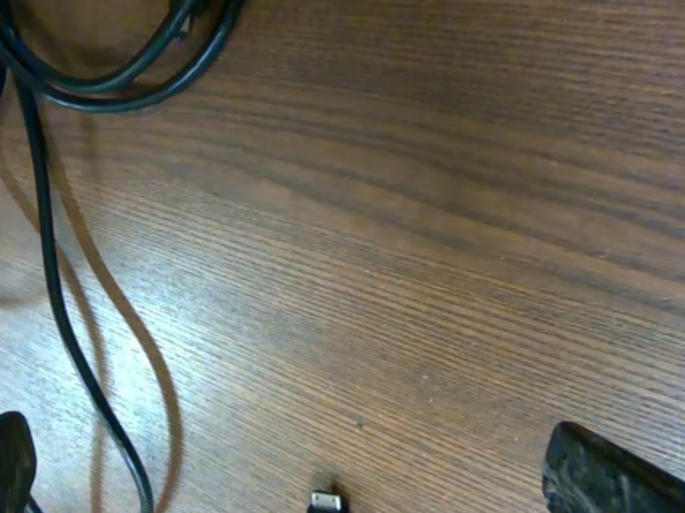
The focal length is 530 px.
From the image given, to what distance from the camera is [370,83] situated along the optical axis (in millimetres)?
168

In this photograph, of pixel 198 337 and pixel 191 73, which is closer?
pixel 191 73

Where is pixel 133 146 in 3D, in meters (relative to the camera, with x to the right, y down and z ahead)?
(-0.085, -0.045, 0.207)

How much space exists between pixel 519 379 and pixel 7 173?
0.786ft

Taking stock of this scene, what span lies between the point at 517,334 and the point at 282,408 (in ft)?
0.297

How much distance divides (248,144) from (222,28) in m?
0.041

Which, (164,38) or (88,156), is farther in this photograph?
(88,156)

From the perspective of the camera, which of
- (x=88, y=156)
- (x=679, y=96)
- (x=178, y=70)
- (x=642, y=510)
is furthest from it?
(x=88, y=156)

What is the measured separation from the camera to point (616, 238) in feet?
0.493

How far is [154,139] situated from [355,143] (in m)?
0.084

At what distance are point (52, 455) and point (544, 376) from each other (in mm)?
240

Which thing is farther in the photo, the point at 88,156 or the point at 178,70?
the point at 88,156

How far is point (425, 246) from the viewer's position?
0.170 meters

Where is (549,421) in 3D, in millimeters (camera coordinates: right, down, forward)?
(62, 50, 165)

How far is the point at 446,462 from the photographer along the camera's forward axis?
0.179m

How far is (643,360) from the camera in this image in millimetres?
153

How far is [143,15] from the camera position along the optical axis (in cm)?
19.5

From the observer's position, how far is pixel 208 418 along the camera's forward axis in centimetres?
21.5

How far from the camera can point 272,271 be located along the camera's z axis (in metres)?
0.192

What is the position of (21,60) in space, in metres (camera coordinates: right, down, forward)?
(-0.138, -0.084, 0.213)

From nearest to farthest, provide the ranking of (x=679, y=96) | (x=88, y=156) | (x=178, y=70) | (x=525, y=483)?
(x=679, y=96) < (x=525, y=483) < (x=178, y=70) < (x=88, y=156)

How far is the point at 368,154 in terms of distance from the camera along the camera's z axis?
17.2 centimetres

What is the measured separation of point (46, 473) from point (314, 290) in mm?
194
